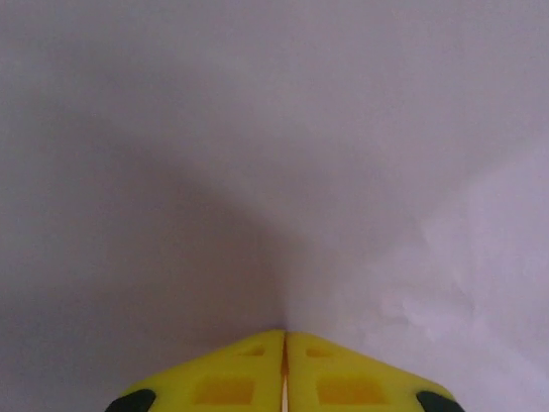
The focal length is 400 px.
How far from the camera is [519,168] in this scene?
0.304 ft

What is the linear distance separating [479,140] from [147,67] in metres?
0.07

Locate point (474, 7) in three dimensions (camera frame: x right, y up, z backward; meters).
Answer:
(0.036, 0.036, -0.071)

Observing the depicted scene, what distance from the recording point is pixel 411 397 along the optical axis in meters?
0.06

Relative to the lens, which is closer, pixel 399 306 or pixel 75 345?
pixel 75 345

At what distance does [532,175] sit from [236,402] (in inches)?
3.36

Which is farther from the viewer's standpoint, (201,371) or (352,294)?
(352,294)

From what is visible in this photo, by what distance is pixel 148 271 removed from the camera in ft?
0.26

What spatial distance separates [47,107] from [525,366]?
163 millimetres

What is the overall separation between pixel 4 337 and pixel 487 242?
0.11 m

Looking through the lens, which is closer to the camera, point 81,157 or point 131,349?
point 81,157

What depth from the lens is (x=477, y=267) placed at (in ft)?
0.35

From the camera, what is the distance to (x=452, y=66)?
0.246 ft

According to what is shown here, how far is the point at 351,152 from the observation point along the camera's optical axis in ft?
0.26

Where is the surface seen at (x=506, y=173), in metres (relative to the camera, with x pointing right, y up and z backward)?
(0.055, 0.008, -0.092)

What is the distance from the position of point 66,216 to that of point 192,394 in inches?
1.45

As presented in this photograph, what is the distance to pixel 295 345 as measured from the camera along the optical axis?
8.1 centimetres

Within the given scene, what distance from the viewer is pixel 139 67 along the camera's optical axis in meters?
0.06

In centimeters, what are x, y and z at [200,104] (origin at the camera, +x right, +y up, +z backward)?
(-1.2, 1.7, -6.6)

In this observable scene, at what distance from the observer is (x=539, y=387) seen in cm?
14.5
